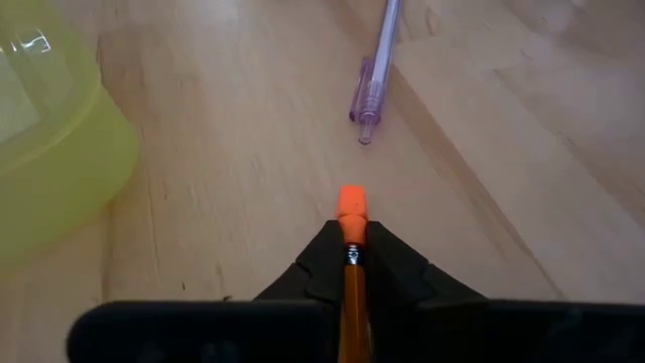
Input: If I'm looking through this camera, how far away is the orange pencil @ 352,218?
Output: About 4.3in.
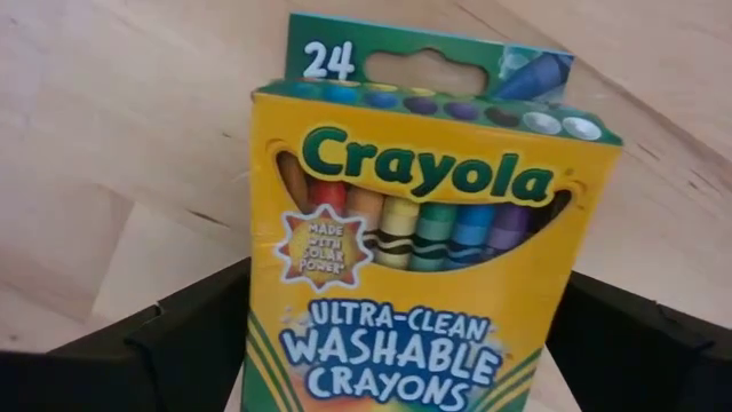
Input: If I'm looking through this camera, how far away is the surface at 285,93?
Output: About 2.7in.
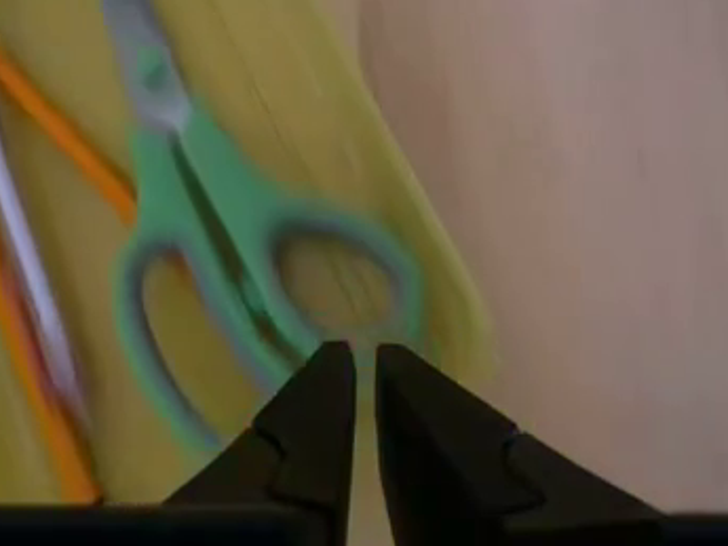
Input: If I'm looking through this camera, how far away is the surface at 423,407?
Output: About 3.2in.
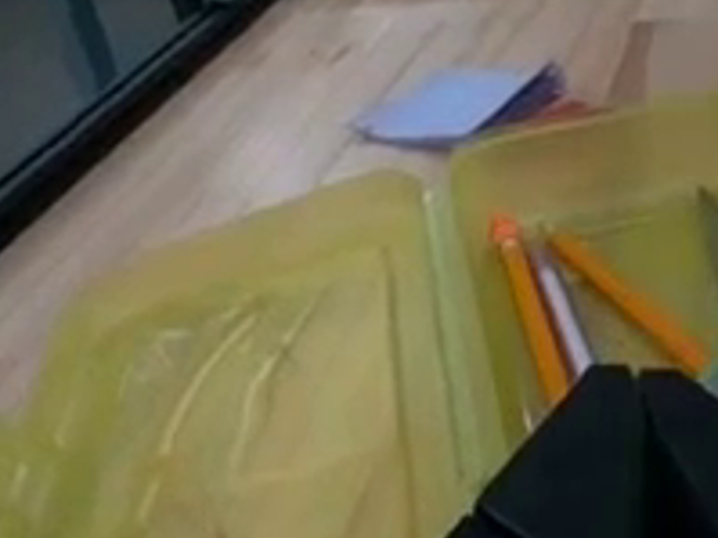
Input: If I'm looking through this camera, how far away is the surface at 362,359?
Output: About 15.4in.
